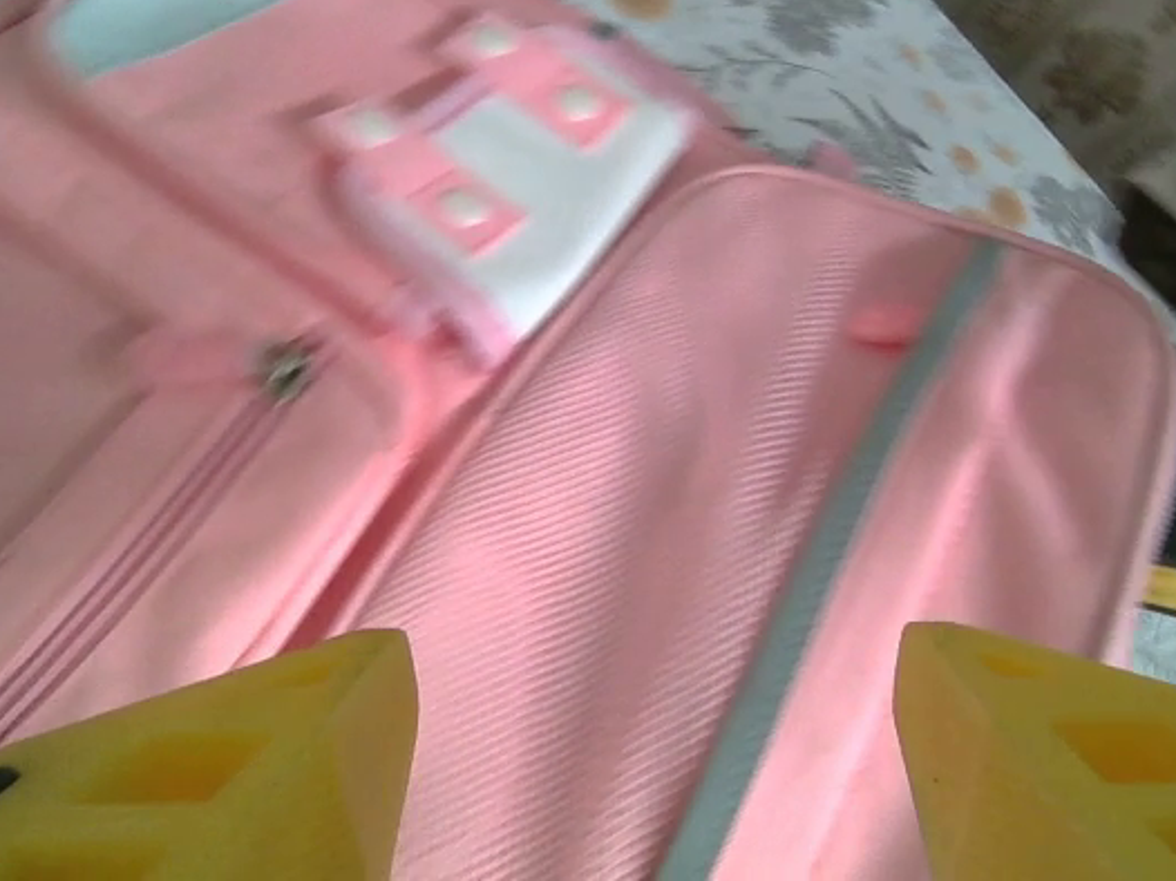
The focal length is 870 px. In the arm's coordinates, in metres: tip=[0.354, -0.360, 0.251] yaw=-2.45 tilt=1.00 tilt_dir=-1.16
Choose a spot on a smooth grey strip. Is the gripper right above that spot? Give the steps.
Smooth grey strip: pixel (705, 830)
Spot straight below the gripper: (457, 735)
Error right in the picture ≈ 0.044 m
Error up in the picture ≈ -0.018 m
Picture right, in the arm's axes = (cos(yaw), sin(yaw)) = (cos(-2.45), sin(-2.45)) = (-0.770, -0.638)
Picture up, in the arm's axes = (-sin(yaw), cos(yaw)) = (0.638, -0.770)
Move = error right * picture right + error up * picture up = 0.044 * (-0.770, -0.638) + (-0.018) * (0.638, -0.770) = (-0.045, -0.014) m
New position = tip + move = (0.354, -0.360) + (-0.045, -0.014) = (0.309, -0.374) m
Length of the move = sqrt((-0.045)^2 + (-0.014)^2) = 0.047 m
Lined up (within 0.02 m)? 0.047 >= 0.02, so no
